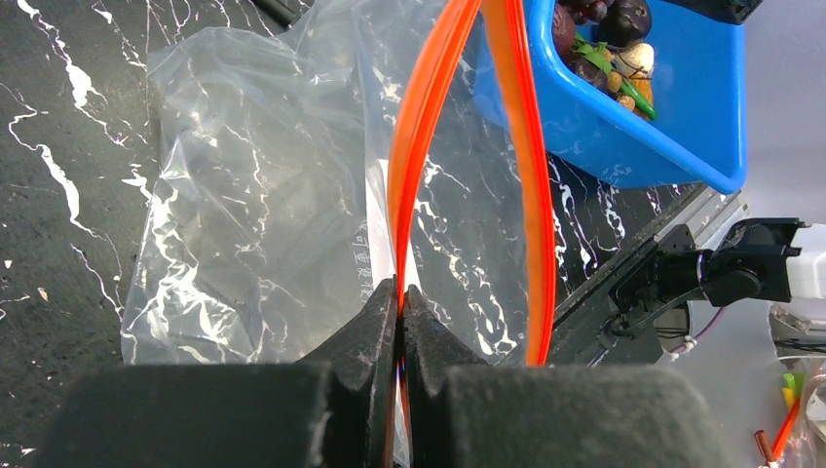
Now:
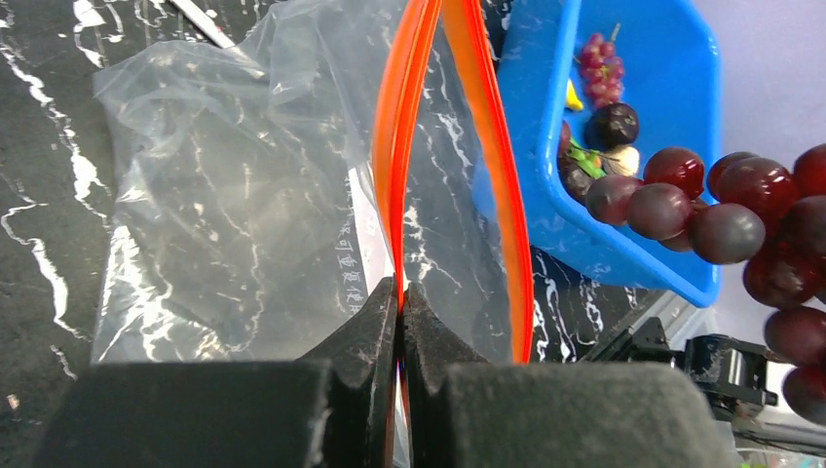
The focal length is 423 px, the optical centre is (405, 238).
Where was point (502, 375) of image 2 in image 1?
on the gripper
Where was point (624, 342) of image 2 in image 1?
[650, 249]
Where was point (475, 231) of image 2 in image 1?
[480, 135]
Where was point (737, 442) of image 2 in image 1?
[779, 351]
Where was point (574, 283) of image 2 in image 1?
[591, 189]
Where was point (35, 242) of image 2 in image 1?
[43, 148]
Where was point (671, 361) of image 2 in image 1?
[698, 257]
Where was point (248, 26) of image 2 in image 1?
out of view
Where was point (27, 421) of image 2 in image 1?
[59, 311]
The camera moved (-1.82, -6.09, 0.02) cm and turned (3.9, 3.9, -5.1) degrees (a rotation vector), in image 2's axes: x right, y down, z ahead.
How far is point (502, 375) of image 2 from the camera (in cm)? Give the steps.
Same point in image 1: it moves with the camera, so can't triangulate
Depth by eye ≈ 3.4 cm
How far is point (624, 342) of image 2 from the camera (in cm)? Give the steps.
Same point in image 1: (650, 249)
Lens distortion: small
Without the rotation = (650, 249) rotated by (-3.9, -3.9, 5.1) degrees = (611, 297)
Disparity in y = 297 − 342 = -45 px
Pixels from centre = 297 − 238 = 59 px
Depth = (focal length × move down − pixels from centre × move ahead) / disparity = (423 × (-6.09) − 59 × 0.02) / (-45) = (-2576.07 − 1.18) / (-45) = -2577.25 / (-45) = 57.3 cm
